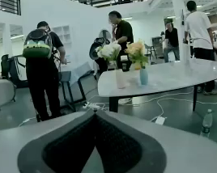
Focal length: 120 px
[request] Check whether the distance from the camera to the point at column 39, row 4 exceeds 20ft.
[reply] no
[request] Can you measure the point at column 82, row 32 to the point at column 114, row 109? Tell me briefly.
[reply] Roughly 12.5ft in a straight line.
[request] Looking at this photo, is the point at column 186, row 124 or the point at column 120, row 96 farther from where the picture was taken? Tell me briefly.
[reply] I'd go with the point at column 186, row 124.
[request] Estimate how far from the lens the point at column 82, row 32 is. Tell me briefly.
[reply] The point at column 82, row 32 sits about 12.9ft away.
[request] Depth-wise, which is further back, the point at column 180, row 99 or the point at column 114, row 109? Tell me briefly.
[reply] That would be the point at column 180, row 99.
